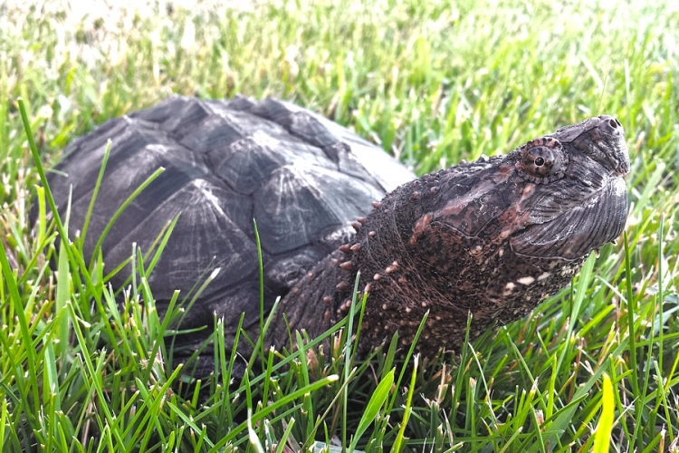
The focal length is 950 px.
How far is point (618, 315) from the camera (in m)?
0.538
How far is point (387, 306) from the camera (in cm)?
47.4
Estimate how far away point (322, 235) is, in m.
0.545
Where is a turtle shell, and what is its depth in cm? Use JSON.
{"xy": [224, 197], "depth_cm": 57.1}
